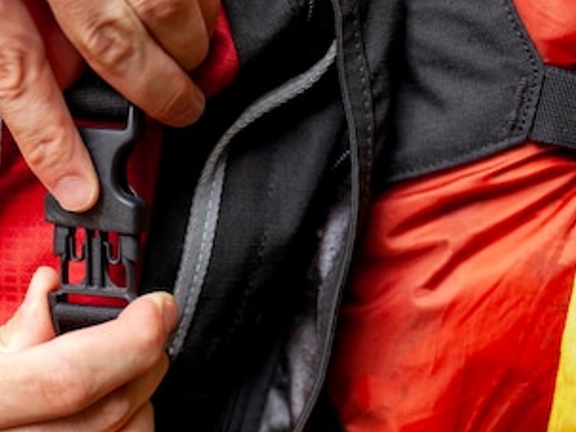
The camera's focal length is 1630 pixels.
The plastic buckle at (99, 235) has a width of 3.0 cm.
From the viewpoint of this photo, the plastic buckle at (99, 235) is 51.1 cm away.
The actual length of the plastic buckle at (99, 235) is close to 7.1 cm.
